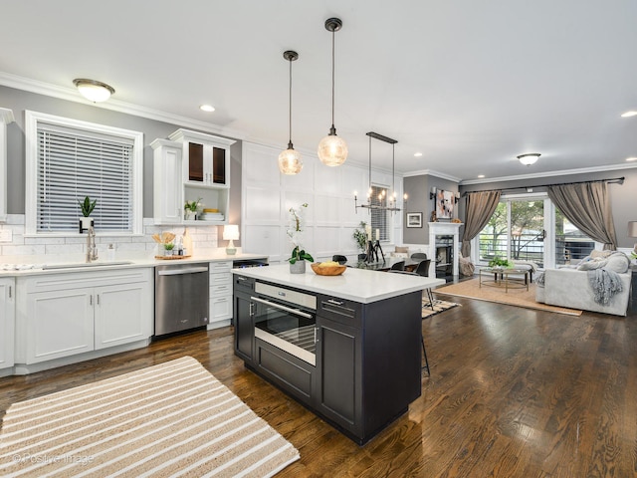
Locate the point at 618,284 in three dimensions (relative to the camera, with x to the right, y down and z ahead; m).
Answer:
(4.50, 0.68, 4.68)

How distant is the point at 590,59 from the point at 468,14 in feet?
4.64

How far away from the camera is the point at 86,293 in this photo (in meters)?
3.01

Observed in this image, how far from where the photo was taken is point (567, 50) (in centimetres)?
257

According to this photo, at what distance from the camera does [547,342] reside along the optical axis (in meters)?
3.65

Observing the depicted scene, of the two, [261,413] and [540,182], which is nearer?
[261,413]

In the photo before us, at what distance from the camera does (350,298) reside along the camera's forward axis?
1.84 m

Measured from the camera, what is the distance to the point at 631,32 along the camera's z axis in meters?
2.32

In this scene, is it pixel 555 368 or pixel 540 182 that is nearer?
pixel 555 368

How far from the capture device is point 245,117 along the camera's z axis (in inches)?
166

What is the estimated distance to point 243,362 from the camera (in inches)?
119

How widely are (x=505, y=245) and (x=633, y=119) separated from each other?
17.4ft

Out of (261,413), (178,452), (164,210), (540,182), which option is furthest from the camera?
(540,182)

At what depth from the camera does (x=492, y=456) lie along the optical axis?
1.80 m

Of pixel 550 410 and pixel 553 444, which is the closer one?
pixel 553 444

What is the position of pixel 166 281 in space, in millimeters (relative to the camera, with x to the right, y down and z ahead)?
(-1734, 483, 3559)

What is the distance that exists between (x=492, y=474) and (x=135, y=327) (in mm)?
3348

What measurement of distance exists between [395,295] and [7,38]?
3616 millimetres

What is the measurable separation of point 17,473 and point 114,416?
0.55 m

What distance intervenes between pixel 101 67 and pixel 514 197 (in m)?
9.48

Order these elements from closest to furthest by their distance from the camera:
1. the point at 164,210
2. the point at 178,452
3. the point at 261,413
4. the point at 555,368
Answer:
1. the point at 178,452
2. the point at 261,413
3. the point at 555,368
4. the point at 164,210

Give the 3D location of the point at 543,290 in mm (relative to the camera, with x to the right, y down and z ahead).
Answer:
(3907, 888, 5398)

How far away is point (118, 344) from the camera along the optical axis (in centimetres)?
322
